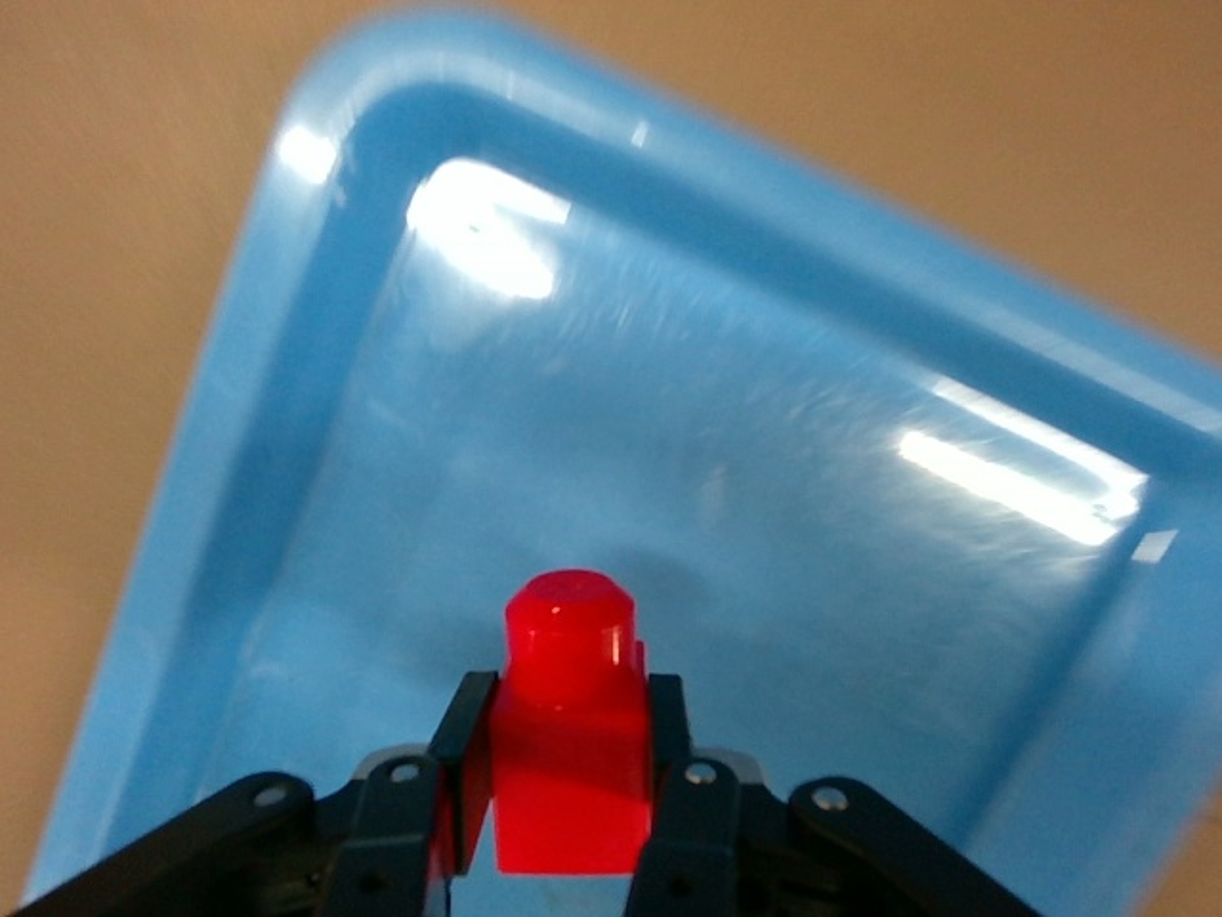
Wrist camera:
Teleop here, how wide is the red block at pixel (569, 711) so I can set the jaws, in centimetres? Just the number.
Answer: 2.9
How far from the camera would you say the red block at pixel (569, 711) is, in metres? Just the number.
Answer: 0.136
